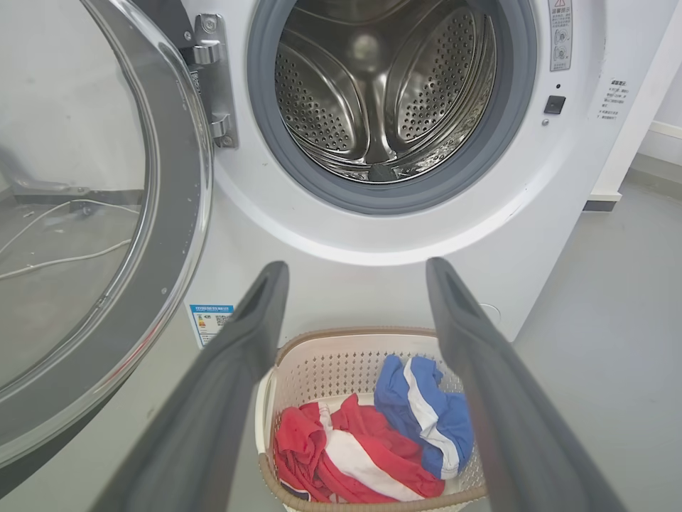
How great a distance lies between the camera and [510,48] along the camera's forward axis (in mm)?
380

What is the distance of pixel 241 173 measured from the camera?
46.9cm

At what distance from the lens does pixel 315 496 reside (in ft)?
1.376

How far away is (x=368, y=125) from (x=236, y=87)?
0.451 meters

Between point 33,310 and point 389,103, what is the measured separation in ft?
2.359

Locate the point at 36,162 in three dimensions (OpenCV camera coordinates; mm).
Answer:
(-203, -63, 241)

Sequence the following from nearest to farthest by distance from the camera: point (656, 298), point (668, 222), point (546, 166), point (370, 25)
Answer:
point (546, 166), point (370, 25), point (656, 298), point (668, 222)

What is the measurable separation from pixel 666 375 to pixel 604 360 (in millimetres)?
126

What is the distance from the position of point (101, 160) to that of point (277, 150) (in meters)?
0.211

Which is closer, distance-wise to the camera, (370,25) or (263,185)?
(263,185)

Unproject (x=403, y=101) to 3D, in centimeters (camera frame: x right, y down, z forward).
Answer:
(14.0, -35.1, 77.2)

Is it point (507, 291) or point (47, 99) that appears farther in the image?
point (507, 291)

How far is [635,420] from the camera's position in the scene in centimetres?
58.1

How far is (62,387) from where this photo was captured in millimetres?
270

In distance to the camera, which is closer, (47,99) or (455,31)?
(47,99)

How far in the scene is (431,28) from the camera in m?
0.683

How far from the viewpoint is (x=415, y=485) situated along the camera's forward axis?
426 millimetres

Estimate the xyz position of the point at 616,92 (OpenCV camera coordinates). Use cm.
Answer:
(33.4, -20.0, 38.3)

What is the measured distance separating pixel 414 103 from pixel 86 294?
71.3 centimetres

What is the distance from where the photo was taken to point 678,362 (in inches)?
26.63

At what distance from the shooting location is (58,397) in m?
0.263

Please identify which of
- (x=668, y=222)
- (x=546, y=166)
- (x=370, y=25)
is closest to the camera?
(x=546, y=166)

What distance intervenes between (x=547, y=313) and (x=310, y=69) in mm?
768
